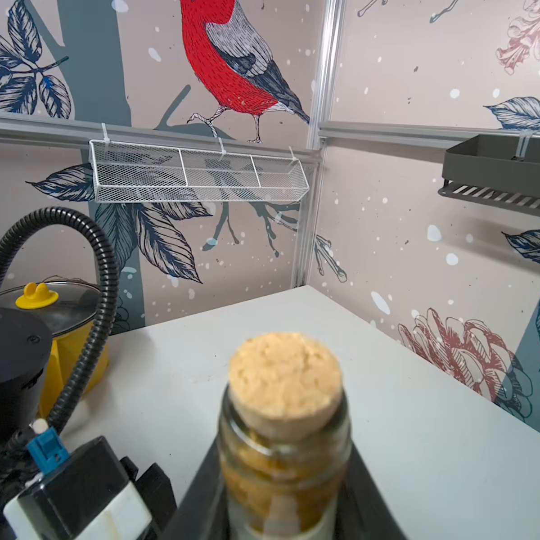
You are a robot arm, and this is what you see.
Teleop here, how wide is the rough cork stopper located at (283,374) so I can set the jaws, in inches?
About 0.9 inches.
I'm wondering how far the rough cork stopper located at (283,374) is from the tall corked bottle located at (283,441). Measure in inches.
About 0.5 inches.
